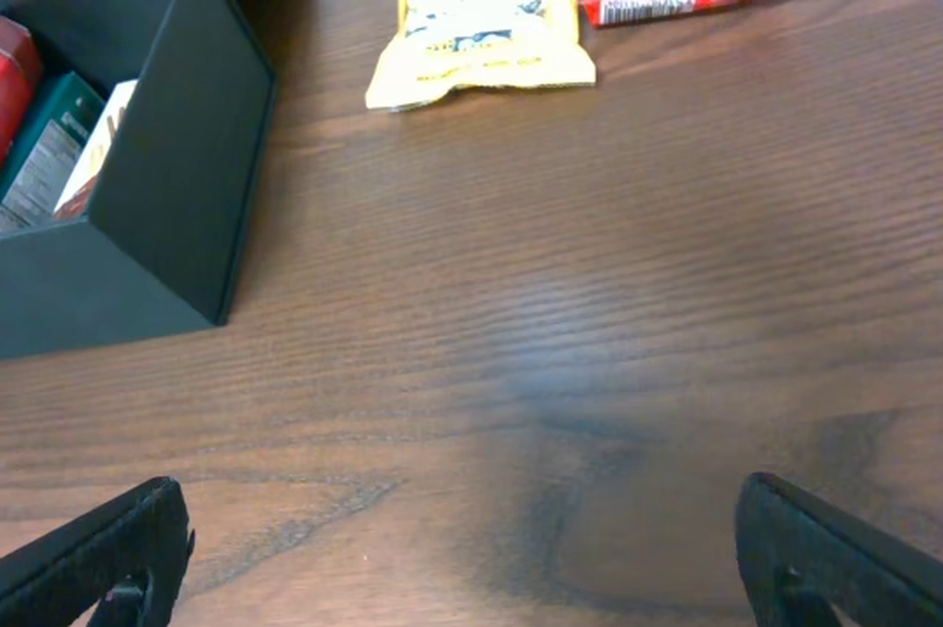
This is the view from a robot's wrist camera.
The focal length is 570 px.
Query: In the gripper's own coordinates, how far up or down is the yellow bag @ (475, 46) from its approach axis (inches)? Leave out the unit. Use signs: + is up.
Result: 3
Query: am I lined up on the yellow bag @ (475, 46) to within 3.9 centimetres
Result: no
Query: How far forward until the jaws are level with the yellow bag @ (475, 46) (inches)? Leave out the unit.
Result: 9
